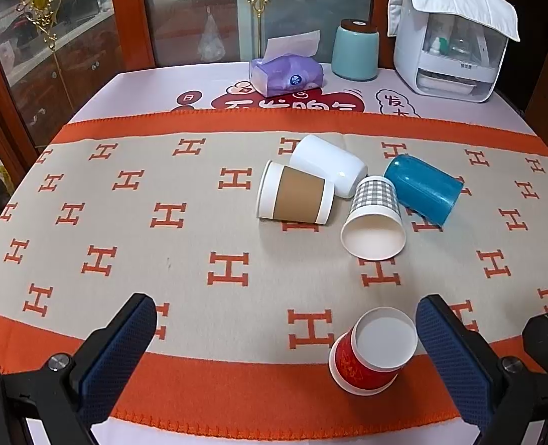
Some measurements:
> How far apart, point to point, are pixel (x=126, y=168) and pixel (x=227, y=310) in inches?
around 12.1 inches
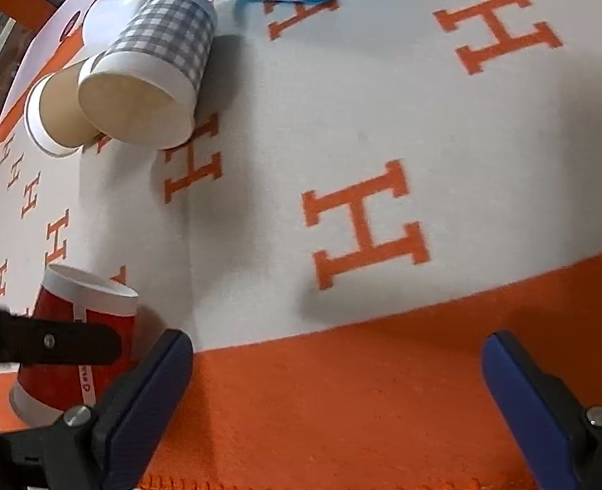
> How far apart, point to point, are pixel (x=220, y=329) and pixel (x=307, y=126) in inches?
around 4.1 inches
